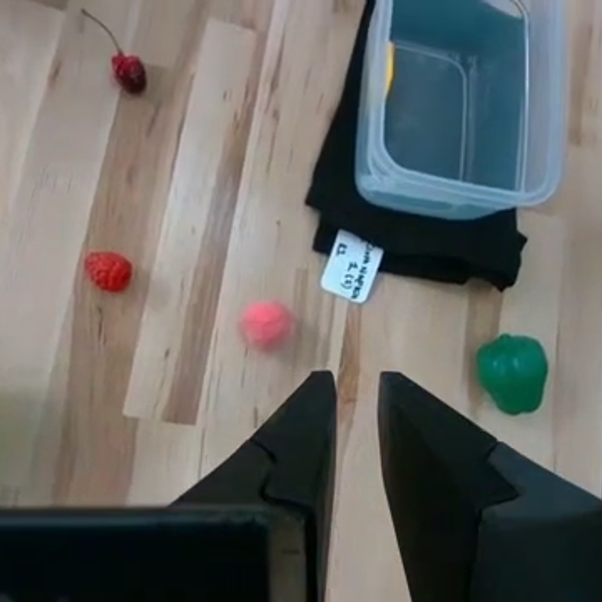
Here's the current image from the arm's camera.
[request] What would you say the width of the white tag at pixel (355, 270) is (inches)? Format: JSON
[reply] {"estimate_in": 1.4}
[request] What would you say the width of the green pepper at pixel (512, 372) is (inches)? Format: JSON
[reply] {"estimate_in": 1.9}
[request] What is the Euclidean distance between the green pepper at pixel (512, 372) and the cherry at pixel (126, 72) (inches)? Format: JSON
[reply] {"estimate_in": 12.6}
